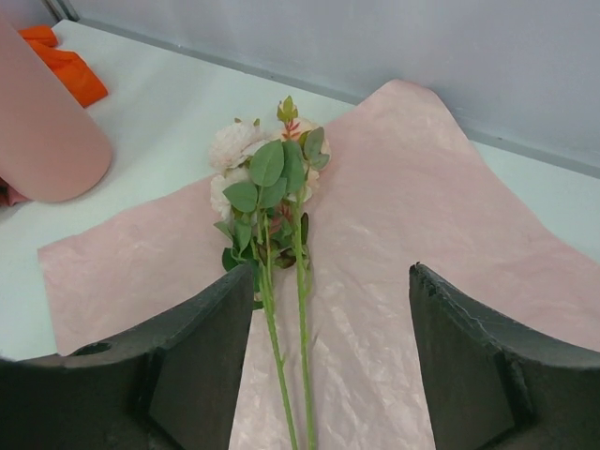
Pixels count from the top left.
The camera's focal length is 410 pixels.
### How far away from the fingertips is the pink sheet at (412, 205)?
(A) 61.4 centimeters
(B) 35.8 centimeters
(B)

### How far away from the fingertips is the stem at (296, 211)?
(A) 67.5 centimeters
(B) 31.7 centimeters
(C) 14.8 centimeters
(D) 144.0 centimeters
(B)

